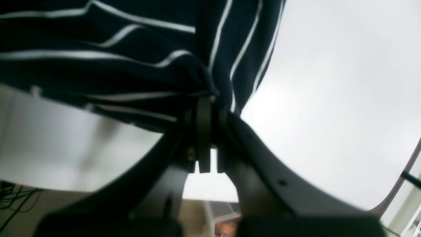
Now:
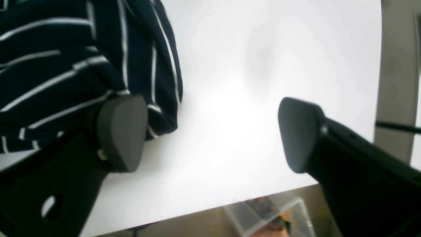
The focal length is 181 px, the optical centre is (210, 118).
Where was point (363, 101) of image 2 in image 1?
[404, 144]
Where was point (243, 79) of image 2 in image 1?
[322, 83]
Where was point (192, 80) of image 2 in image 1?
[277, 65]
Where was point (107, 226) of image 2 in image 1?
hidden
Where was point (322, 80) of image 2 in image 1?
[385, 111]
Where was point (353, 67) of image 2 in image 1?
[414, 108]
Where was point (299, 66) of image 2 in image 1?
[374, 89]
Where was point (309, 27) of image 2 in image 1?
[402, 52]
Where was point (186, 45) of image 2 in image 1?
[289, 23]
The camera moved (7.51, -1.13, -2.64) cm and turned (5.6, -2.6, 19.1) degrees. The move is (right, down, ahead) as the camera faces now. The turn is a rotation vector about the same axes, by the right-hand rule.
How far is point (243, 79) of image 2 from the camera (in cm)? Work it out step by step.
In image 1: (322, 83)
Lens distortion: small
With the camera's turn undone = (322, 83) rotated by (-5.6, 2.6, -19.1) degrees = (316, 64)
Shift in x = 316 - 243 = 73 px
Pixels from centre = 316 - 210 = 106 px
Depth = (focal length · move right - pixels from centre · move ahead) / shift = (181 · 7.51 - 106 · (-2.64)) / 73 = (1359.31 - (-279.84)) / 73 = 1639.15 / 73 = 22.5 cm
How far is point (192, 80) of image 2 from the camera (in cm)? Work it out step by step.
In image 1: (277, 65)
Lens distortion: small
With the camera's turn undone = (277, 65) rotated by (-5.6, 2.6, -19.1) degrees = (266, 63)
Shift in x = 266 - 192 = 74 px
Pixels from centre = 266 - 210 = 56 px
Depth = (focal length · move right - pixels from centre · move ahead) / shift = (181 · 7.51 - 56 · (-2.64)) / 74 = (1359.31 - (-147.84)) / 74 = 1507.15 / 74 = 20.4 cm
